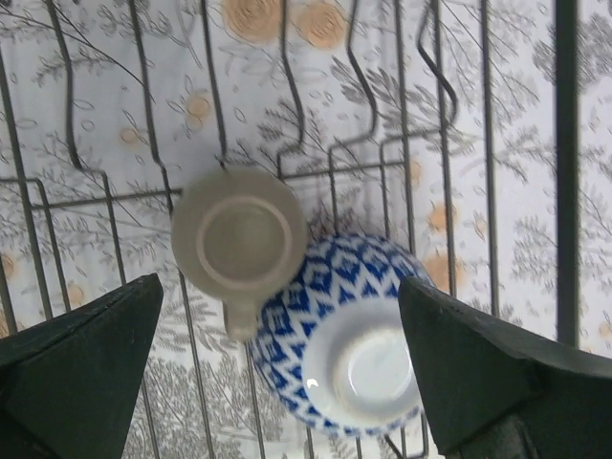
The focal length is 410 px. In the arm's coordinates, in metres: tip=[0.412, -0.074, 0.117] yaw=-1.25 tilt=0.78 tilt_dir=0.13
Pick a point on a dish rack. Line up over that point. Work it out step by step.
Dish rack: pixel (39, 207)
Going straight down, the gripper lands at: (264, 270)
Offset right in the picture ≈ -0.116 m
Offset up in the picture ≈ 0.024 m
Picture right, in the arm's axes = (cos(yaw), sin(yaw)) = (cos(-1.25), sin(-1.25)) = (0.315, -0.949)
Picture up, in the arm's axes = (-sin(yaw), cos(yaw)) = (0.949, 0.315)
Move = offset right × picture right + offset up × picture up = -0.116 × (0.315, -0.949) + 0.024 × (0.949, 0.315) = (-0.014, 0.118) m
New position = tip + move = (0.412, -0.074) + (-0.014, 0.118) = (0.398, 0.044) m
Length of the move = √((-0.014)² + 0.118²) = 0.119 m
Already lined up (within 0.02 m)? 0.119 ≥ 0.02, so no
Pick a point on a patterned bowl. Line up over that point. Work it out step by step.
Patterned bowl: pixel (329, 343)
Going straight down, the gripper lands at: (264, 270)
Offset right in the picture ≈ 0.031 m
Offset up in the picture ≈ -0.037 m
Picture right, in the arm's axes = (cos(yaw), sin(yaw)) = (cos(-1.25), sin(-1.25)) = (0.315, -0.949)
Picture up, in the arm's axes = (-sin(yaw), cos(yaw)) = (0.949, 0.315)
Move = offset right × picture right + offset up × picture up = 0.031 × (0.315, -0.949) + (-0.037) × (0.949, 0.315) = (-0.025, -0.041) m
New position = tip + move = (0.412, -0.074) + (-0.025, -0.041) = (0.387, -0.115) m
Length of the move = √((-0.025)² + (-0.041)²) = 0.048 m
Already lined up (within 0.02 m)? 0.048 ≥ 0.02, so no
